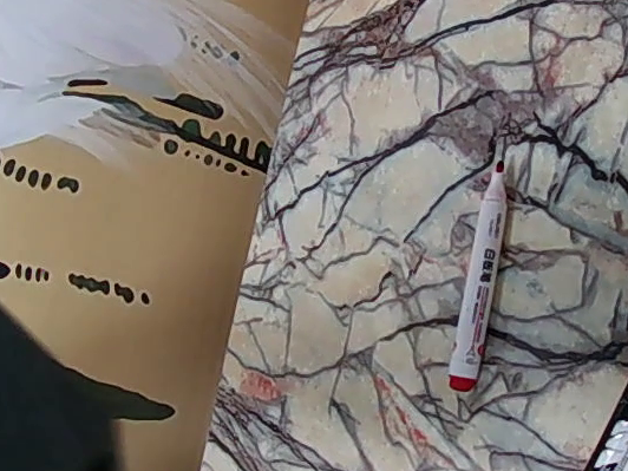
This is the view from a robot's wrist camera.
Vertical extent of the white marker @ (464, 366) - 1.6 centimetres
